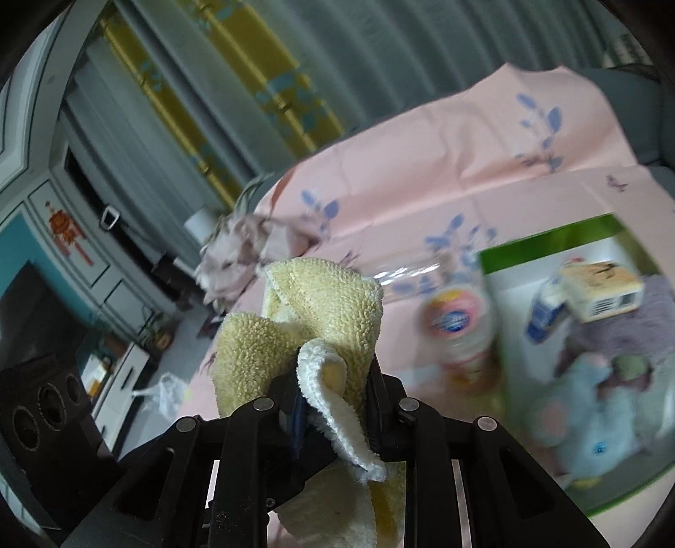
I'm trying to tell which is farther from the camera, the spot at [194, 411] or the spot at [410, 378]. Tell me briefly.
The spot at [194, 411] is deeper.
If you measured from the camera, how much farther would the spot at [250, 247] be than the spot at [240, 360]? Answer in centimetres. Tell me briefly.
The spot at [250, 247] sits 58.2 cm further back.
Which object, the spot at [346, 76] or the spot at [155, 197], has more distance to the camera? Tell me briefly.
the spot at [155, 197]
Can you tell how far the spot at [207, 234] is from the camera? Answer in centimetres. Tell me briefly.
115.9 cm.
